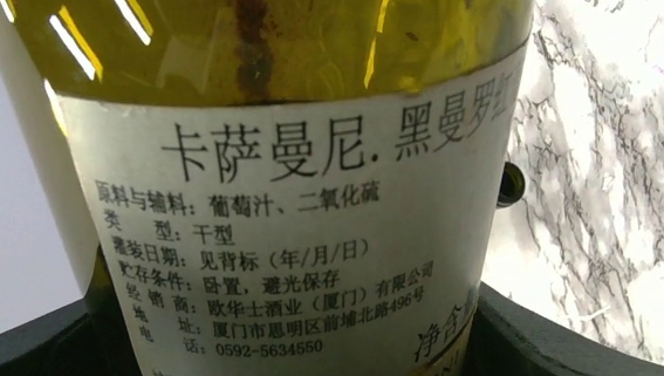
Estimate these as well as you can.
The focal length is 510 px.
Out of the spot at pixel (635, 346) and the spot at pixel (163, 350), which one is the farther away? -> The spot at pixel (635, 346).
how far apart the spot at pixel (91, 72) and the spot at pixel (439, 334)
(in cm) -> 6 centimetres.
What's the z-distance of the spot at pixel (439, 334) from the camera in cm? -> 8 centimetres.
